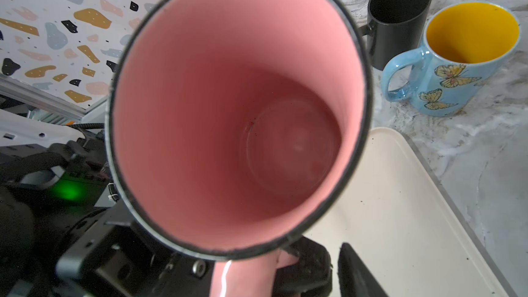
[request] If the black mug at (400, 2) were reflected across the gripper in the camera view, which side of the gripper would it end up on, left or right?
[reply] left
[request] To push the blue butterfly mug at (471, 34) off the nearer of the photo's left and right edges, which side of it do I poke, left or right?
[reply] left
